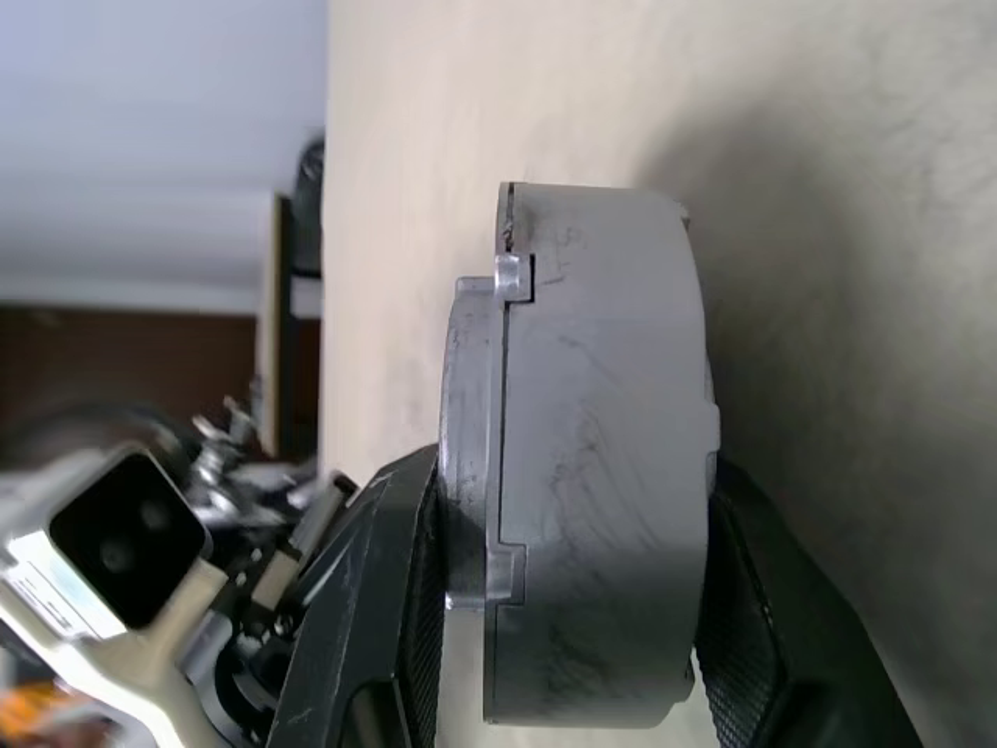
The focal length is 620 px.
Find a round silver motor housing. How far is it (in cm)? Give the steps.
Location: (580, 421)
Edge pixels: (442, 453), (714, 458)
Size in the image = √((714 − 442)² + (458 − 453)²) = 272 px
Actual size ≈ 3.2 cm
Distance from the camera = focal length × actual size / size in the image = 620 × 3.2 / 272 = 7.3 cm
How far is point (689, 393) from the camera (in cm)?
7.1
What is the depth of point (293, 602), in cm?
17.6
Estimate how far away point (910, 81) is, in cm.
7.9
